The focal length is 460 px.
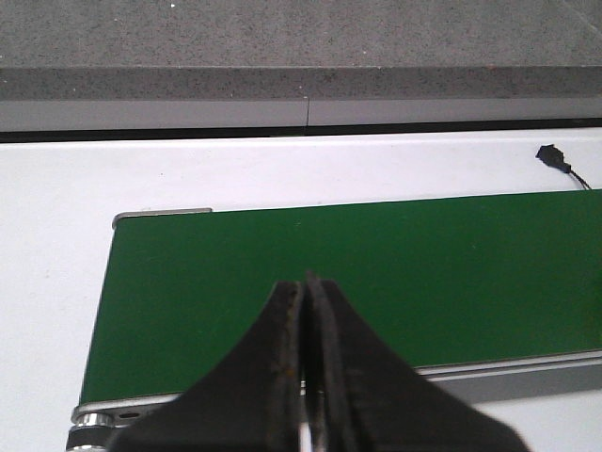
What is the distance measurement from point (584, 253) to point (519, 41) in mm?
308

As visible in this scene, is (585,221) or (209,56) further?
(209,56)

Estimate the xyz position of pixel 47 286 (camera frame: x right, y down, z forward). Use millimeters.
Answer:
(-222, 71, 406)

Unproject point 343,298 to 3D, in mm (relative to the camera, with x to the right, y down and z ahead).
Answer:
(10, 22, 106)

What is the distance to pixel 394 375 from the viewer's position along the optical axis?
7.2 cm

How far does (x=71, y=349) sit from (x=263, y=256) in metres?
0.170

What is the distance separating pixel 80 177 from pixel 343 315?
48.1cm

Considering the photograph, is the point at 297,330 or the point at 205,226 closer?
the point at 297,330

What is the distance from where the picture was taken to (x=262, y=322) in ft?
0.308

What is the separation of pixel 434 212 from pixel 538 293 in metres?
0.100

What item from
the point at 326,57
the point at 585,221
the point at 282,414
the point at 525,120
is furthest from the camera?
the point at 525,120

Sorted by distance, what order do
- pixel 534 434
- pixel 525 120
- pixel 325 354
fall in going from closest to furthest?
pixel 325 354, pixel 534 434, pixel 525 120

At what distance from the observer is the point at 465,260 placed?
1.187 feet

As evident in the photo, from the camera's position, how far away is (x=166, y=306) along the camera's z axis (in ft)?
1.062

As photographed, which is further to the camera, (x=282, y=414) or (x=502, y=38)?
(x=502, y=38)

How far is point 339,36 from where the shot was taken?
55.5 cm

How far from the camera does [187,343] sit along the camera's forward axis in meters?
0.305

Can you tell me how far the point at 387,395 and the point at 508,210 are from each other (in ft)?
1.228

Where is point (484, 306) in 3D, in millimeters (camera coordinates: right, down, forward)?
(131, 73, 333)

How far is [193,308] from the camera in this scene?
12.72 inches

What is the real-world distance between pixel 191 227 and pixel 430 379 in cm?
21.0

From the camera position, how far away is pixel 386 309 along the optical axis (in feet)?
1.077

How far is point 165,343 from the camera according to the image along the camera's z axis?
0.305m
